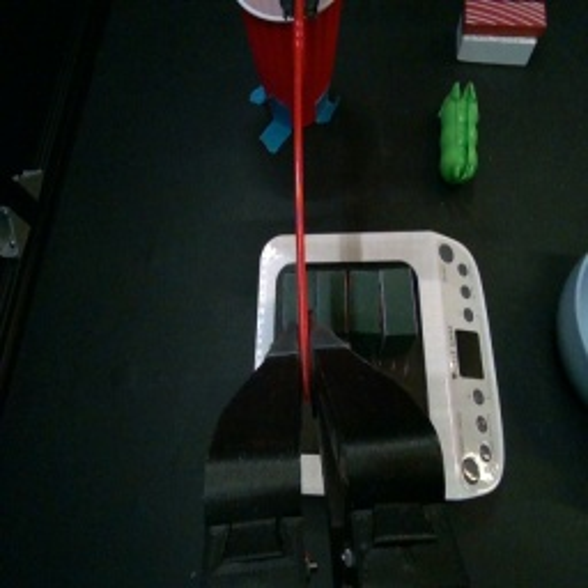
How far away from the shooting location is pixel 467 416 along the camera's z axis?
250 mm

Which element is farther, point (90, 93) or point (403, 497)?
point (90, 93)

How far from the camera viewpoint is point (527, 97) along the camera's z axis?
35.8 cm

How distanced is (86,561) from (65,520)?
3.1 cm

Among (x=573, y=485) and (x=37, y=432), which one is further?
(x=37, y=432)

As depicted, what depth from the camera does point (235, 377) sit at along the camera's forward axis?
0.302m

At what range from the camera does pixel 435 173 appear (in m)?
0.341

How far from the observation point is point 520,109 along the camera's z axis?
35.5 cm

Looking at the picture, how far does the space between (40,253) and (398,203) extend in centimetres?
35.2

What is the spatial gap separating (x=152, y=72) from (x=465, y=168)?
34.4 cm

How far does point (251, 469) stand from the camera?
0.071 meters

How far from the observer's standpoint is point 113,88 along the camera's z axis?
407 mm

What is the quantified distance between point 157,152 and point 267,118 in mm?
119

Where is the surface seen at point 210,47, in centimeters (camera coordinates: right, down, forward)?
(-9.8, -21.7, 41.3)

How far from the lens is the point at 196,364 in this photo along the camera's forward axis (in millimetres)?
308

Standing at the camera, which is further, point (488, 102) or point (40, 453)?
point (488, 102)

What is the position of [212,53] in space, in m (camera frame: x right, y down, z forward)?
(-0.094, -0.209, 0.409)

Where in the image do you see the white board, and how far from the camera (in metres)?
(472, 345), 0.266 metres
